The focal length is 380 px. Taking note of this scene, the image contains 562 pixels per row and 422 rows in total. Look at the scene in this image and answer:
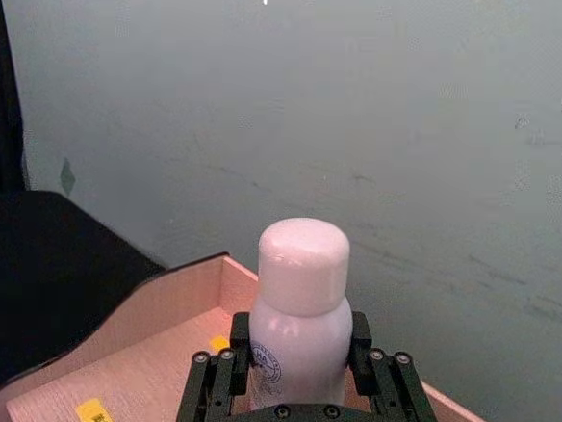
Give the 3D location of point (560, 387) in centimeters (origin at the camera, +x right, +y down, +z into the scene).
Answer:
(19.8, 12.5, 26.8)

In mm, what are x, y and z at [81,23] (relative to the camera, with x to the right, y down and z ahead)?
(-308, -289, 576)

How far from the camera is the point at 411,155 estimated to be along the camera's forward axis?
0.978 feet

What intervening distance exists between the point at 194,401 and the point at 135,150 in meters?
0.501

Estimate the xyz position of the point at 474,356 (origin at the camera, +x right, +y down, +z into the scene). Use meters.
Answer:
(0.155, 0.117, 0.302)

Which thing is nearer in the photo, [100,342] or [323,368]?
[323,368]

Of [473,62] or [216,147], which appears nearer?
[473,62]

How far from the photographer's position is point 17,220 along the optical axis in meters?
0.643

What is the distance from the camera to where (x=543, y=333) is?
267mm

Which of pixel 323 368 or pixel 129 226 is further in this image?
pixel 129 226

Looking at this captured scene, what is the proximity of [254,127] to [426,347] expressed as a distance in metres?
0.266

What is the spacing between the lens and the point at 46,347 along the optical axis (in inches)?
15.59

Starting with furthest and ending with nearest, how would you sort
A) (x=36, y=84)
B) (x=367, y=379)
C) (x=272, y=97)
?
1. (x=36, y=84)
2. (x=272, y=97)
3. (x=367, y=379)

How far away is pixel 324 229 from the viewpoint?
140 mm

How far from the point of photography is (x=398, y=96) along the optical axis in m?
0.293

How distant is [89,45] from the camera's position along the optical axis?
575 mm

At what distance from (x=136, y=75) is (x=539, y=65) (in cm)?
46.7

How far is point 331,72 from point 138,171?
357 mm

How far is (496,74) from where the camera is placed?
249 millimetres

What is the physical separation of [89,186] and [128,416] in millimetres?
535

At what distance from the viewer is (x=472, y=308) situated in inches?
11.61

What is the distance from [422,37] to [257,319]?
23.9cm

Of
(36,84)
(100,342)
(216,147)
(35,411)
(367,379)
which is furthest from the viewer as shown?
(36,84)
